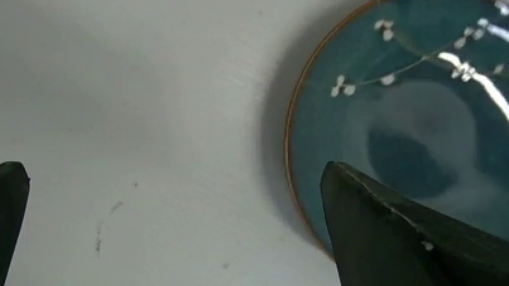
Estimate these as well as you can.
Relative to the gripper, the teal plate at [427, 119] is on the right.
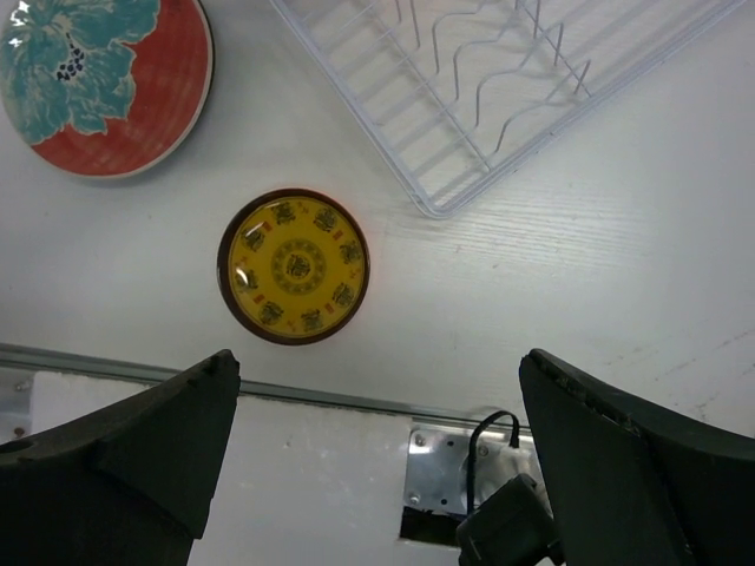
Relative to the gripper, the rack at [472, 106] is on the right.
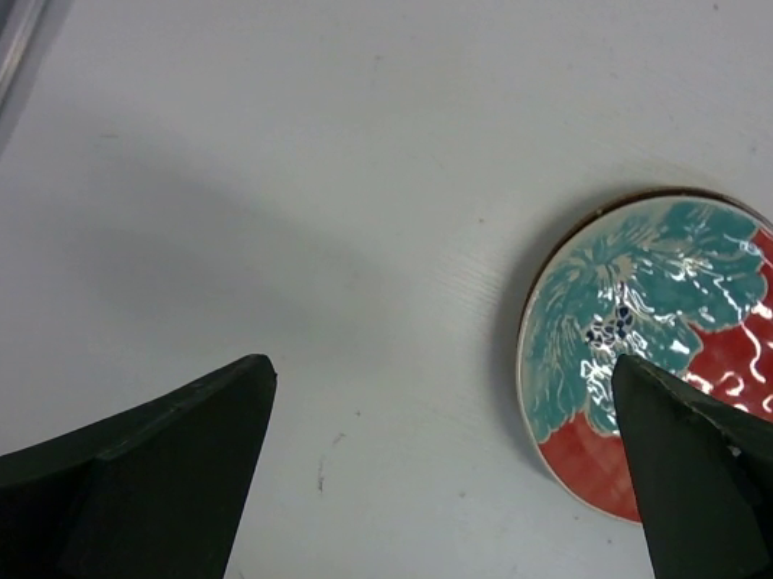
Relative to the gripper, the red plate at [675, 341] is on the right.
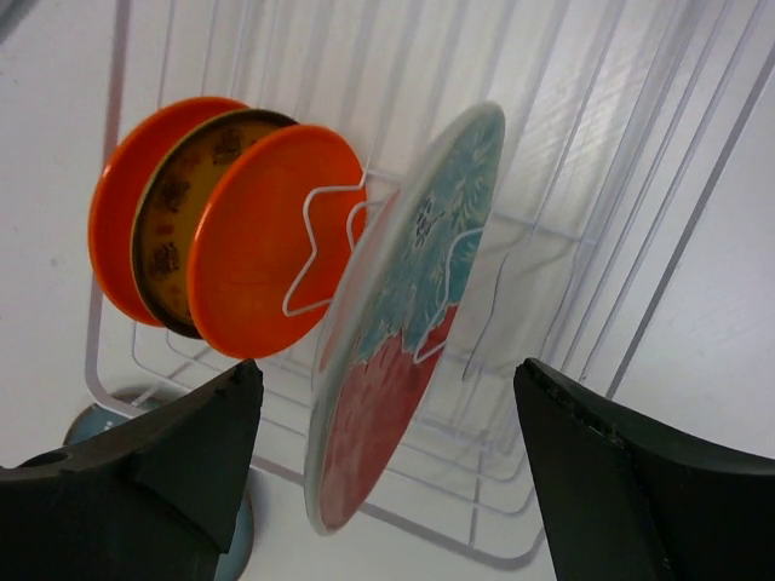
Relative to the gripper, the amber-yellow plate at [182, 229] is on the left.
